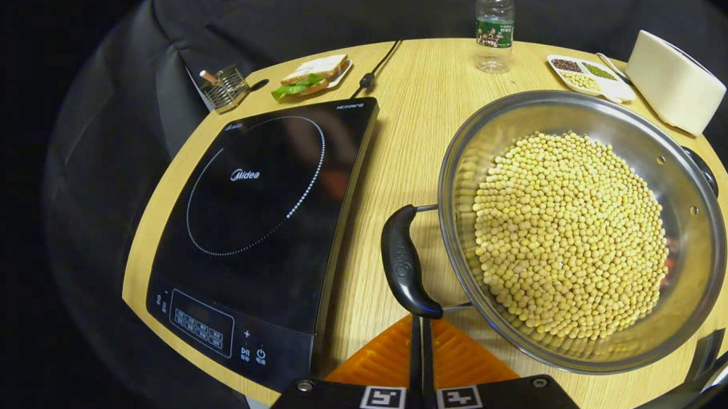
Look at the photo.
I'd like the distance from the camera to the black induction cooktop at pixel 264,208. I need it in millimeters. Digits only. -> 223
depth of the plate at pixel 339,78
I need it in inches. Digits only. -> 15.9
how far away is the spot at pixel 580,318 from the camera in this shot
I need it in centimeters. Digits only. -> 12.0
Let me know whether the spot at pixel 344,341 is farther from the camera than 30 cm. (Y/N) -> N
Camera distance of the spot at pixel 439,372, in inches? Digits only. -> 3.1
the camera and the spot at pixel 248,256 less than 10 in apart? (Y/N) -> Y
